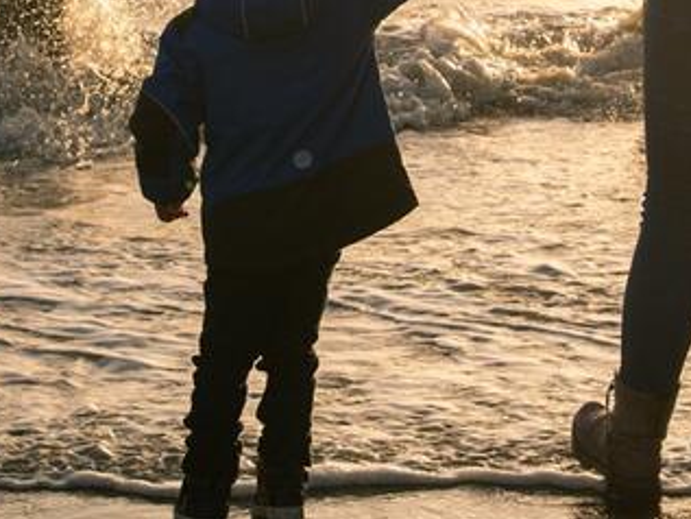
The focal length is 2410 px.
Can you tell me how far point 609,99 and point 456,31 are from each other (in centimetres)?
137

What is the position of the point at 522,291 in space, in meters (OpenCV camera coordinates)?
(0.54, 0.10, 7.44)

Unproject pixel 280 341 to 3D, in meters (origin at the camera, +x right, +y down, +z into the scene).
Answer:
(-0.13, 0.16, 4.83)

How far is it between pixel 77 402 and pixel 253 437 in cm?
61

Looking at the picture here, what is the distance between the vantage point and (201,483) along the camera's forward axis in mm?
4893

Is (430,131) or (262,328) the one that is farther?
(430,131)

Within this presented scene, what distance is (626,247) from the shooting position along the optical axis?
26.8ft

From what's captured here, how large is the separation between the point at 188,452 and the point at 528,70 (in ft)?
25.9

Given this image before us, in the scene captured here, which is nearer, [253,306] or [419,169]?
[253,306]

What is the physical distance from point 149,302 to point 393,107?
4.31 meters

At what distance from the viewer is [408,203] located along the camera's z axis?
4824 mm

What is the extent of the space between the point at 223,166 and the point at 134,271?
127 inches

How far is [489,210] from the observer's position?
353 inches

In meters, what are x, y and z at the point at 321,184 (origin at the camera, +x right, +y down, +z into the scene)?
(-0.05, -0.15, 4.70)

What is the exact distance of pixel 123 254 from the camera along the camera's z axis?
823cm

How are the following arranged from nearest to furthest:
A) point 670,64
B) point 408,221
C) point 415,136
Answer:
point 670,64, point 408,221, point 415,136

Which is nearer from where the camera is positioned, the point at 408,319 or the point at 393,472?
the point at 393,472

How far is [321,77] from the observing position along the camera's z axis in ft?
15.4

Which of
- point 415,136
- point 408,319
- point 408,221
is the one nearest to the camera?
point 408,319

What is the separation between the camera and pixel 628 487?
16.7ft

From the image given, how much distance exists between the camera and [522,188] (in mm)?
9530

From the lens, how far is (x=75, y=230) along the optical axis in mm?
8738

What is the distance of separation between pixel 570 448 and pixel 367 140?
3.82 feet
